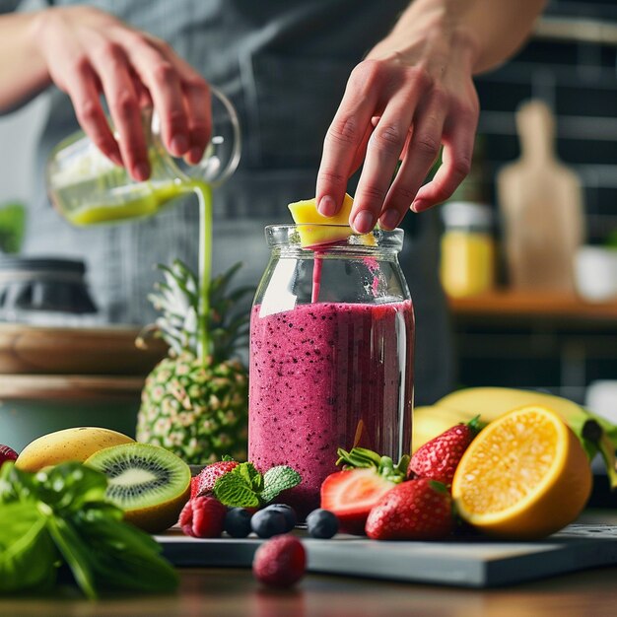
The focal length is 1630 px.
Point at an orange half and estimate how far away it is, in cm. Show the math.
Pixel: (522, 476)
Opposite edges: (461, 516), (578, 440)
Size in the image = sqrt((578 - 461)**2 + (516 - 440)**2) = 140 px
Physical size ~ 6.9 cm
Distance = focal length * physical size / size in the image = 1630 * 6.9 / 140 = 80.3 cm
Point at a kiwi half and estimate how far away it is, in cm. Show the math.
Pixel: (145, 483)
Opposite edges: (101, 449), (179, 512)
Size in the image = sqrt((179 - 101)**2 + (512 - 449)**2) = 100 px
Physical size ~ 5.2 cm
Distance = focal length * physical size / size in the image = 1630 * 5.2 / 100 = 84.8 cm
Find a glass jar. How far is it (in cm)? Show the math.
Pixel: (329, 357)
Opposite edges: (309, 511), (343, 240)
Size in the image = sqrt((343 - 309)**2 + (511 - 240)**2) = 273 px
Physical size ~ 14.9 cm
Distance = focal length * physical size / size in the image = 1630 * 14.9 / 273 = 89.0 cm
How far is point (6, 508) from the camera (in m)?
0.705
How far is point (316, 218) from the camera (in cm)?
88.9
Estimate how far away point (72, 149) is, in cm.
127.5
